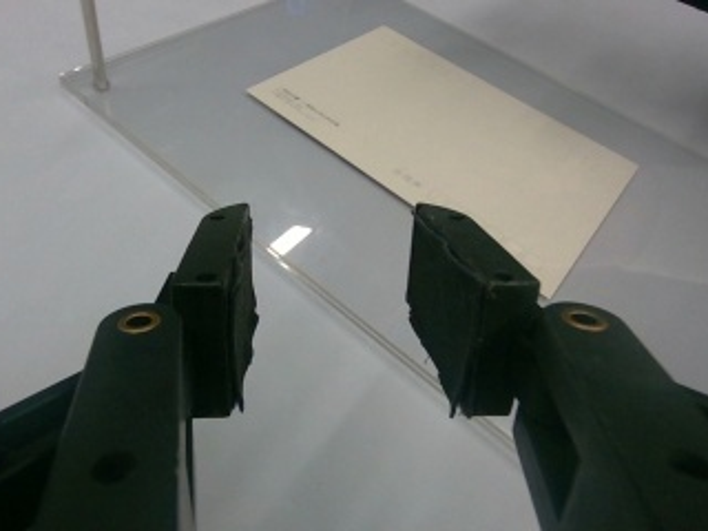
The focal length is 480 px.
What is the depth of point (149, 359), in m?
0.068
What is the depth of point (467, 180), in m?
0.244
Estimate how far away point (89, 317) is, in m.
0.167
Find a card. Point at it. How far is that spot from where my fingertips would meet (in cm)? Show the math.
Where the fingertips would meet: pixel (322, 244), depth ~ 10.8 cm
Card: pixel (450, 142), depth ~ 26.2 cm
Ahead = object depth - fingertip depth = 26.2 - 10.8 = 15.4 cm
Right of the fingertips ~ 7.7 cm
Down from the fingertips ~ -6.3 cm
Distance = sqrt(ahead**2 + right**2 + down**2) = sqrt(15.4**2 + 7.7**2 + (-6.3)**2) = 18.3 cm
